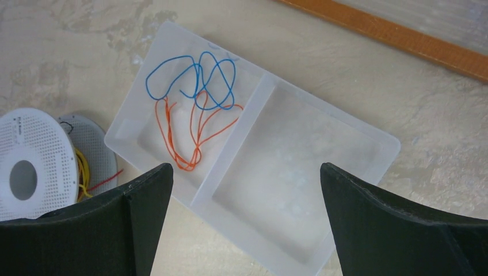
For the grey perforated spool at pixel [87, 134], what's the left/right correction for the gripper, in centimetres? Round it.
25 cm to the left
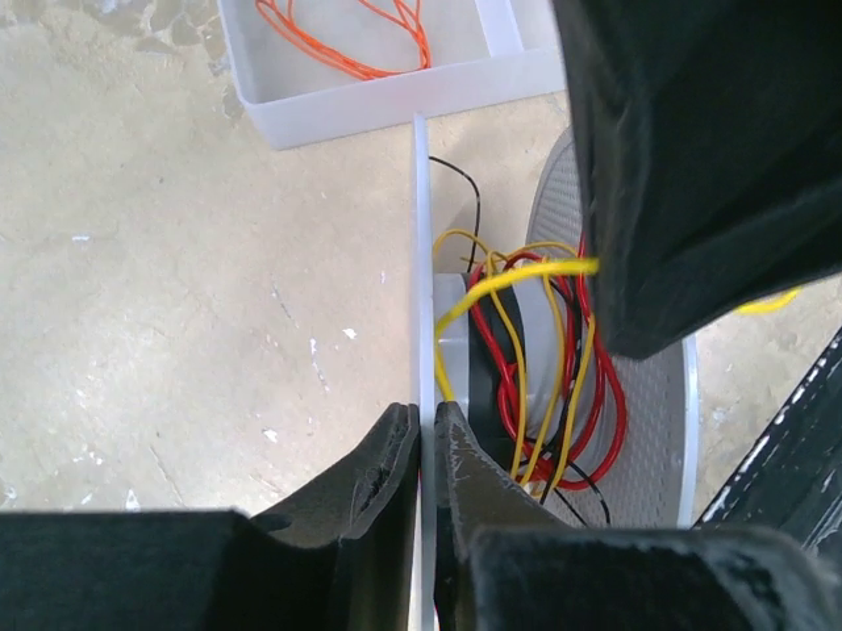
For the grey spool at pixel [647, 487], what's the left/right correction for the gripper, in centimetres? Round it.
6 cm to the right
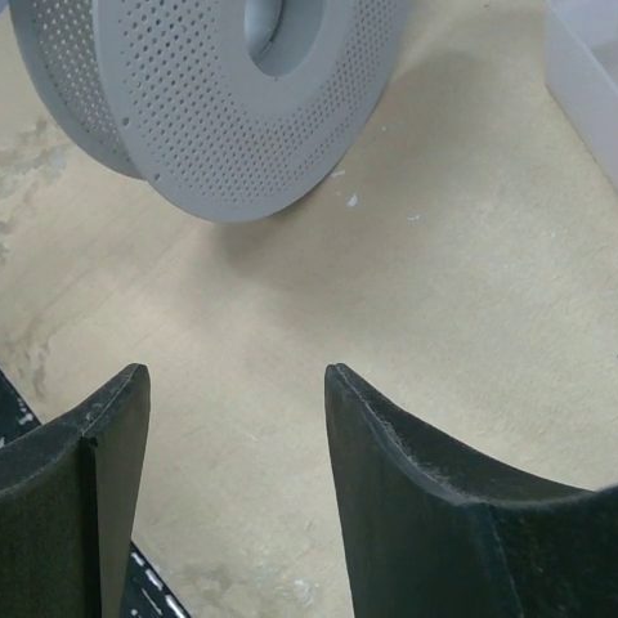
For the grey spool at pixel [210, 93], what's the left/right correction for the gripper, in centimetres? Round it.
1 cm to the left
